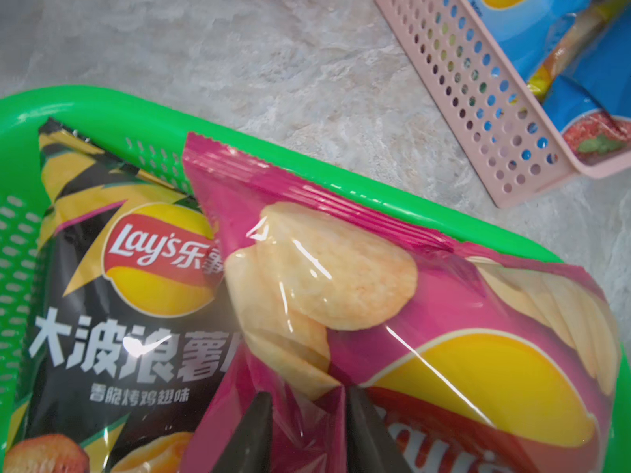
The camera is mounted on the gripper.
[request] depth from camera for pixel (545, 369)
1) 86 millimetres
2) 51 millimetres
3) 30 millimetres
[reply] 1
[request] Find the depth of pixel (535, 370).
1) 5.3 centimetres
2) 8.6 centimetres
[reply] 2
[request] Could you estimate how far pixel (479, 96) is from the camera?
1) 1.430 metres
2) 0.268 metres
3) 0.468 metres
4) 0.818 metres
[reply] 2
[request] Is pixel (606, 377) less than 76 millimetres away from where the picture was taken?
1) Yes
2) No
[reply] 2
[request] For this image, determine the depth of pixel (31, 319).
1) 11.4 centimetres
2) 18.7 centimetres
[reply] 1
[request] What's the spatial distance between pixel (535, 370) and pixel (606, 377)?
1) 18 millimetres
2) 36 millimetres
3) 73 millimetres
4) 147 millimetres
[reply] 2
